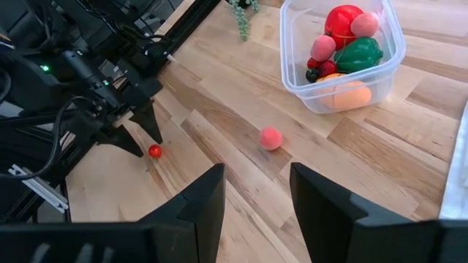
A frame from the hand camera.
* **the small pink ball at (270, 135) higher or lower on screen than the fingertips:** Higher
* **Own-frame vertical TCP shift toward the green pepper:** Up
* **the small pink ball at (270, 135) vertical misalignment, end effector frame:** Down 0.06 metres
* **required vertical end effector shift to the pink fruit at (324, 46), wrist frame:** Up 0.05 metres
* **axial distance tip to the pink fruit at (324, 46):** 0.24 metres
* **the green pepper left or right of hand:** Right
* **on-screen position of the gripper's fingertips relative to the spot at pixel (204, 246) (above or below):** Above
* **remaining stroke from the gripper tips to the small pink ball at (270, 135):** 0.21 metres
